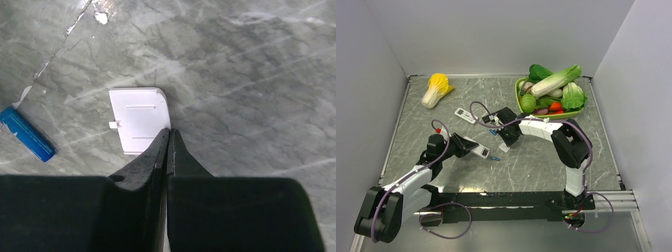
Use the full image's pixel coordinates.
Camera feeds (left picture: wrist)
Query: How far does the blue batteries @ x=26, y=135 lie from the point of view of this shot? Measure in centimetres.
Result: 15.4 centimetres
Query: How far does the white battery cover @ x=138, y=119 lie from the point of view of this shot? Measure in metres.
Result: 0.147 metres
